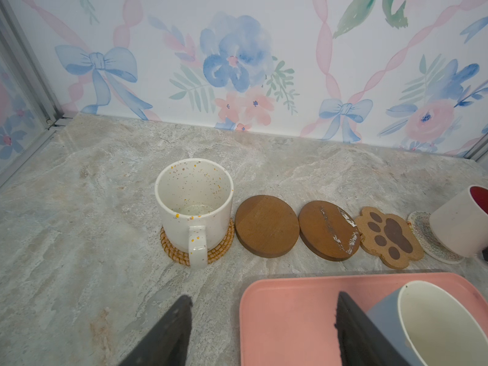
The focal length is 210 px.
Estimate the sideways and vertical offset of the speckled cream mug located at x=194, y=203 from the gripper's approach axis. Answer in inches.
Left 4.1in and down 3.1in
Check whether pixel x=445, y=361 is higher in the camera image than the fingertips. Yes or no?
No
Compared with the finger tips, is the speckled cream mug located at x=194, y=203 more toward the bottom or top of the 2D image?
Top
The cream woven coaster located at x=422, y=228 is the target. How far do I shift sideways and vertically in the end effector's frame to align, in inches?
Right 12.3in and down 6.2in
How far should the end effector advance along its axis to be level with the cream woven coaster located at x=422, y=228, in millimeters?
Around 256mm
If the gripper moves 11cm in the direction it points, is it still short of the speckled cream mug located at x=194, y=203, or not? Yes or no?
Yes
